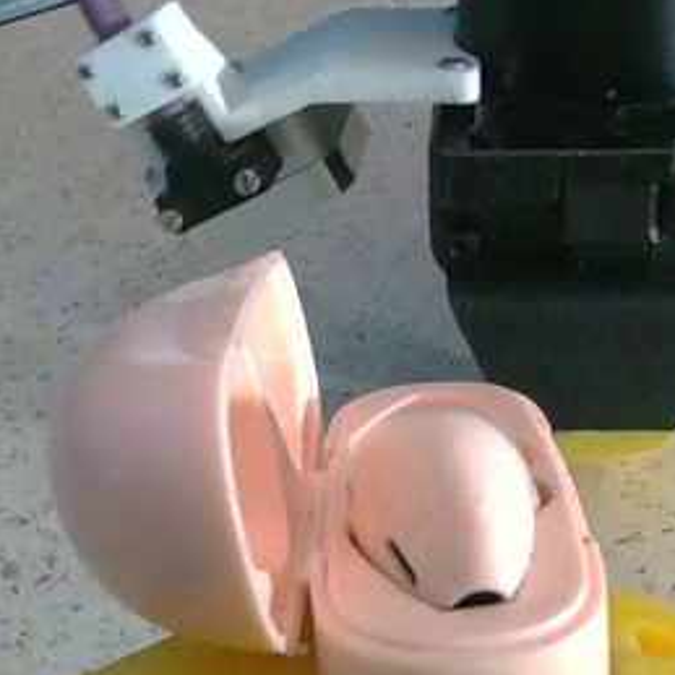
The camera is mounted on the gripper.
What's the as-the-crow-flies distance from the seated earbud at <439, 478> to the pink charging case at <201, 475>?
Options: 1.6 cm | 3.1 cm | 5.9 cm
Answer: 1.6 cm
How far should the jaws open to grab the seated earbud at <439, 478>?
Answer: 1.3 cm
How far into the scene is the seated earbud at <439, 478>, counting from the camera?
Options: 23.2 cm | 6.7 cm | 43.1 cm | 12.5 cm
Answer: 6.7 cm
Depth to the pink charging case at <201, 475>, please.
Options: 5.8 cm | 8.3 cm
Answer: 5.8 cm
